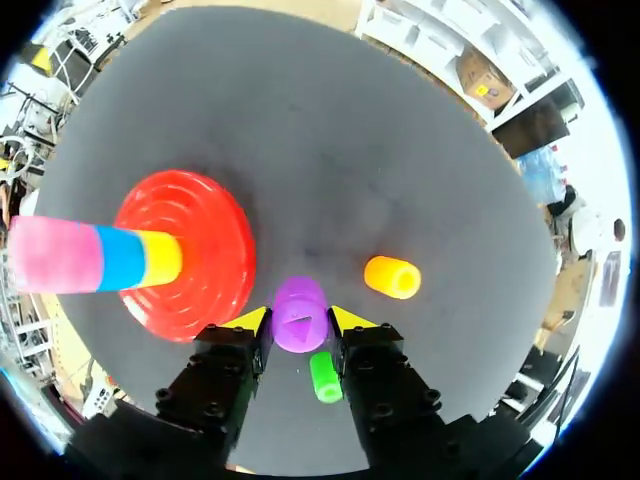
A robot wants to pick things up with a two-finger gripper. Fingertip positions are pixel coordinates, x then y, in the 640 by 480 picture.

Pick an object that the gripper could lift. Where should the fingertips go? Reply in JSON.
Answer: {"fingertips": [[376, 302], [397, 247]]}

